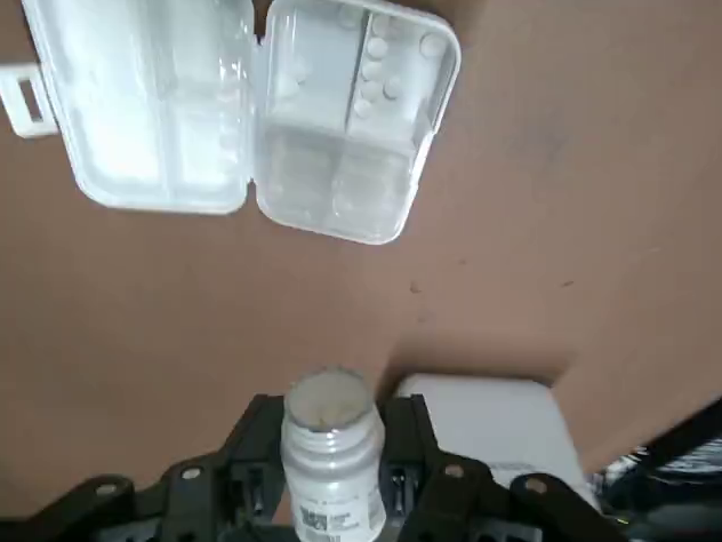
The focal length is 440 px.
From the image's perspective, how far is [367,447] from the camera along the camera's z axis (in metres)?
0.11

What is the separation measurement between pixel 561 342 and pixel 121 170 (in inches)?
12.54

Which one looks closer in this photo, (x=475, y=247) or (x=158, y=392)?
(x=475, y=247)

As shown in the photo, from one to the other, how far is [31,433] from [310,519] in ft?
1.52

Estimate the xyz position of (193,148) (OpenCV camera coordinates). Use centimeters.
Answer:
(-7.6, -5.6, 20.2)

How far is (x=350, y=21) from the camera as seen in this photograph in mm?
164

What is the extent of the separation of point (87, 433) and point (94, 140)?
0.37 metres

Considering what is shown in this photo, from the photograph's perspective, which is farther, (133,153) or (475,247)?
(475,247)

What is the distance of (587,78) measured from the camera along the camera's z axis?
0.20 meters

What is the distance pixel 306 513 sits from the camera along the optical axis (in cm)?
11.8

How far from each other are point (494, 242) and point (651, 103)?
0.10 metres

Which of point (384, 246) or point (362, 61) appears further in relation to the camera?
point (384, 246)

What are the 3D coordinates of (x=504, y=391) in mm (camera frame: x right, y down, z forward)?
(119, 100, 363)

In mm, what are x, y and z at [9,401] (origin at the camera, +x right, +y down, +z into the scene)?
(-314, 117, 395)

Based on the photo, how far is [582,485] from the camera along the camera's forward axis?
0.32 metres

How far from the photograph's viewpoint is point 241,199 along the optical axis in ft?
0.73

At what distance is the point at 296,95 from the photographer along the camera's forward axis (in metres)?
0.19

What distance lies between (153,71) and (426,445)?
171 millimetres

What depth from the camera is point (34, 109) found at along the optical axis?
6.62 inches

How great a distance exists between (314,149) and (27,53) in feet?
0.40

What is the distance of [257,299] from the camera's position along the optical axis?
29.9 centimetres

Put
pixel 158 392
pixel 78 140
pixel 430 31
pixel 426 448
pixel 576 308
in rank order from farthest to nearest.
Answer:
pixel 158 392
pixel 576 308
pixel 78 140
pixel 430 31
pixel 426 448

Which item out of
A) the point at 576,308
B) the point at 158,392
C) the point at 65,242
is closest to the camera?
the point at 65,242
